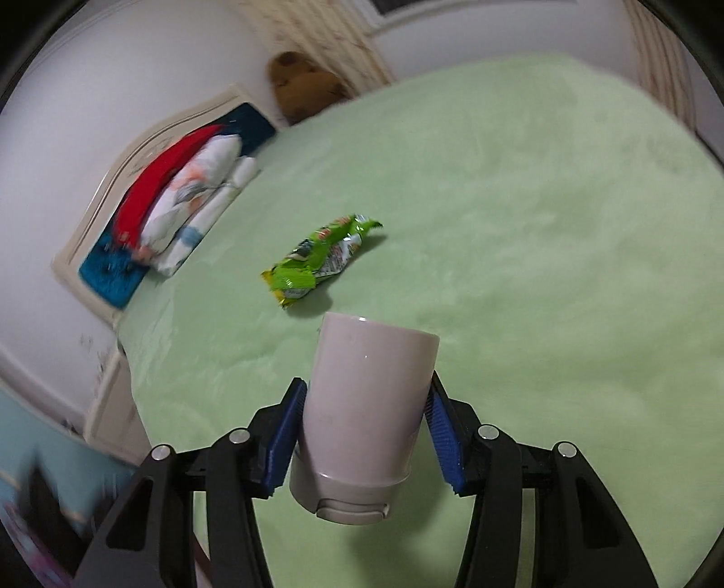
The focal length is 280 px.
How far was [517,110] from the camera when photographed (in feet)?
1.113

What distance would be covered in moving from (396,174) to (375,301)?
238 millimetres

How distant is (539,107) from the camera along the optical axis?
0.314 m

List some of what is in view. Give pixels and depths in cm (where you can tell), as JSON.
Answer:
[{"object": "headboard", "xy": [104, 281]}, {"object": "pale cup", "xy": [367, 407], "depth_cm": 8.7}, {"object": "brown plush toy", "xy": [303, 82], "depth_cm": 149.8}, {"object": "green bed cover", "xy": [543, 272], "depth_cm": 17.3}]

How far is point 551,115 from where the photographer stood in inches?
11.18

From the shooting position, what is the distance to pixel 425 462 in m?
0.143

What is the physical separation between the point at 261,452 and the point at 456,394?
0.124 metres

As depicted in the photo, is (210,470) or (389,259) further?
(389,259)

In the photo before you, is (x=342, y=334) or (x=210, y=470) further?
(x=342, y=334)

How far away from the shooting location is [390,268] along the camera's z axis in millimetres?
260

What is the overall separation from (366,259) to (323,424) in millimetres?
217

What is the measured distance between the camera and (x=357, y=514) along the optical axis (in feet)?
0.263

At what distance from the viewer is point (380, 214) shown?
12.91 inches

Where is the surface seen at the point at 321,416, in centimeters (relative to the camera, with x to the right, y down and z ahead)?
(-1.5, 3.5, 9.2)

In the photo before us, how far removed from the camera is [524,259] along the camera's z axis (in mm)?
188

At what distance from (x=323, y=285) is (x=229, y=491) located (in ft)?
0.834

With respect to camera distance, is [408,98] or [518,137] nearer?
[518,137]

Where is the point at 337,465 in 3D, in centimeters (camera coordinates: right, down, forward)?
(-0.9, 5.1, 8.4)
